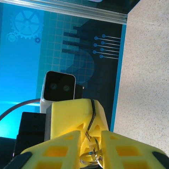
[INFO] gripper line-up move for the padlock at 93,155: 0.002 meters to the right / 0.024 meters down
[INFO] the padlock at 93,155 distance from viewpoint: 0.107 meters
